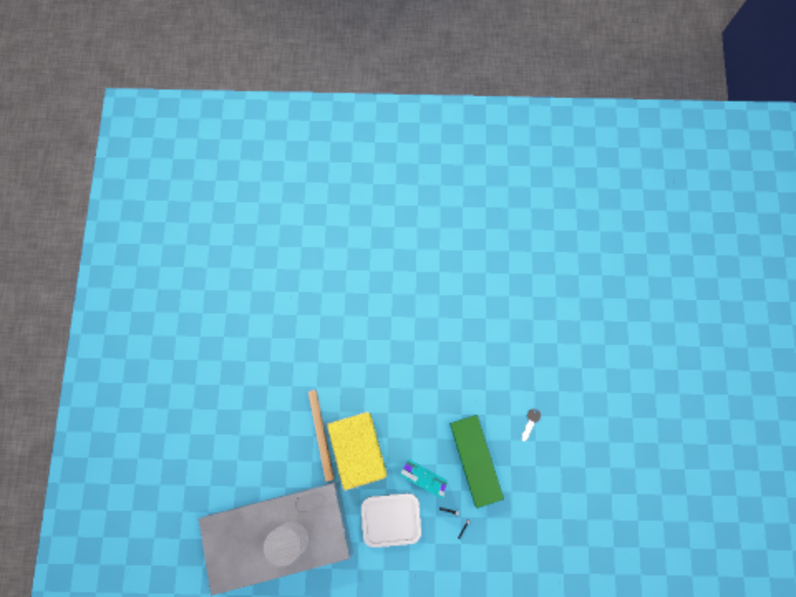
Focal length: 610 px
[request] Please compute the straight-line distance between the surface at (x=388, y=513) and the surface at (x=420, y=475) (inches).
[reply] 2.9 in
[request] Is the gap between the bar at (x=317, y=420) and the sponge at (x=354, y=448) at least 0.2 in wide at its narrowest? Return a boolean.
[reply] true
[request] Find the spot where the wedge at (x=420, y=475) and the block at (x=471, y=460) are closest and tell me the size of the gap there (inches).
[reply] 1.0 in
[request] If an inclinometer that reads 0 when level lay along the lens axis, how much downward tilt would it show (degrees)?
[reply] 77 deg
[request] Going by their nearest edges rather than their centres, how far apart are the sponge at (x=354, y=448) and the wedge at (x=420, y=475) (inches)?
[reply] 0.8 in
